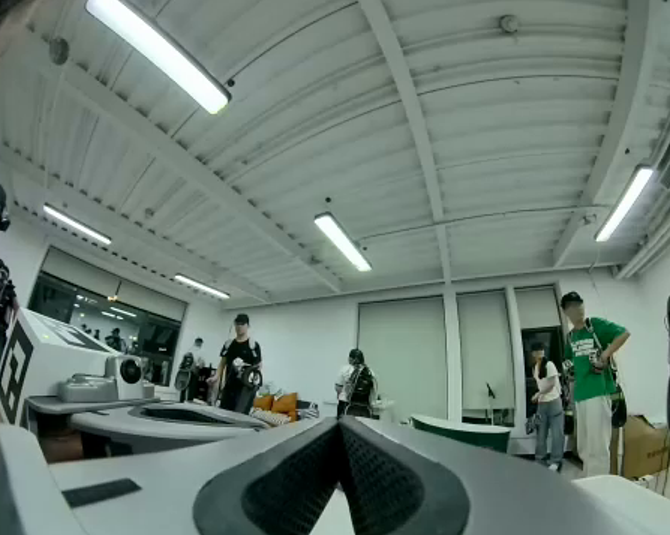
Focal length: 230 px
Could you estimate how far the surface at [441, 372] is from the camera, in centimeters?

It's 304.6 cm away.

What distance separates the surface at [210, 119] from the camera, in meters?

1.639 m from the camera.

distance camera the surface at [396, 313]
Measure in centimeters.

That's 382.0 cm.

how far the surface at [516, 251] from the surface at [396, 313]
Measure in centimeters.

Around 217.3 cm, point to point.

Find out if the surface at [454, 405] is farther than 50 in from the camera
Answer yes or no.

Yes

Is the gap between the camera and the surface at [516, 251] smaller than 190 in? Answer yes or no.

Yes

